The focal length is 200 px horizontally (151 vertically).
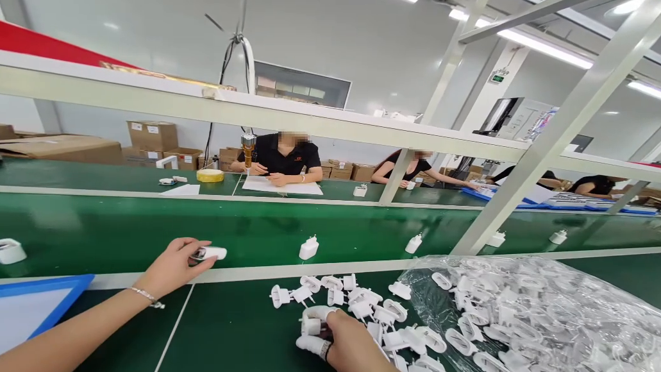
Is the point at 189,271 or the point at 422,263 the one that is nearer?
the point at 189,271

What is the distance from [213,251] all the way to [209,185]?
0.752 metres

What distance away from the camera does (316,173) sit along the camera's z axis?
118.1cm

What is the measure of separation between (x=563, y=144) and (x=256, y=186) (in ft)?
3.214

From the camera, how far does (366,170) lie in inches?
154.05

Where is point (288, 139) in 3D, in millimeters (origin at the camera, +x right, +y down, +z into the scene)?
(-262, -379, 1241)

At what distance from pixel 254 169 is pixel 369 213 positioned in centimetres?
66.1

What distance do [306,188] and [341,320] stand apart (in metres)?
0.819

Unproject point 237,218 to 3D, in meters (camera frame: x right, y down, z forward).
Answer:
(-0.501, 0.231, 1.066)

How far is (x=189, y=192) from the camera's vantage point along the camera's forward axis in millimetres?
813

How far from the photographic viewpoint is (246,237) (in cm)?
104.5

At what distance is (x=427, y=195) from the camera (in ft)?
6.162

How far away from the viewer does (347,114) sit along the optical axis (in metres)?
0.341

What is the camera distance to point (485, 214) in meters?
0.552

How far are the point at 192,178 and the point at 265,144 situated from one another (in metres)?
0.538

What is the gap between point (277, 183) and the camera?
0.993m

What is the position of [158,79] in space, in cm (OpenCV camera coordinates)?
(-22.6, -18.5, 25.7)

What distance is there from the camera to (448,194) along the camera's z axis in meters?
1.898

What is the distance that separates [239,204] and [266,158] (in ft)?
1.249
